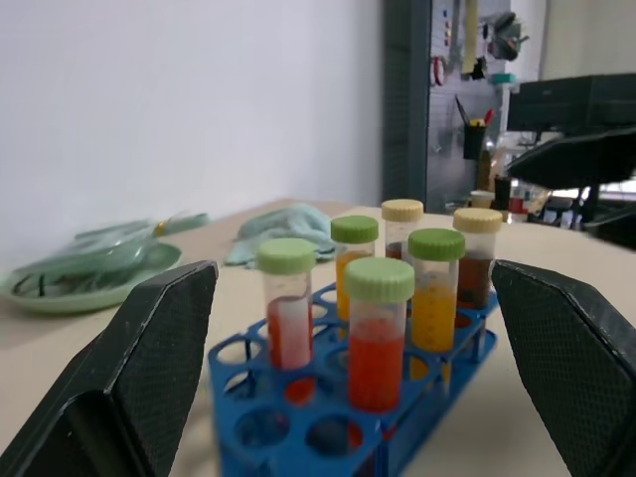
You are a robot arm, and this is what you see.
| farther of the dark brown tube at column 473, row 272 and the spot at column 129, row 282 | The spot at column 129, row 282. |
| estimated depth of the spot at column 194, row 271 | 8.7 centimeters. |
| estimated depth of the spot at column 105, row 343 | 6.3 centimeters. |
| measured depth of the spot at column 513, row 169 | 21.4 centimeters. |
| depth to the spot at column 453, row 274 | 23.9 centimeters. |
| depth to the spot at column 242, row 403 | 20.8 centimeters. |
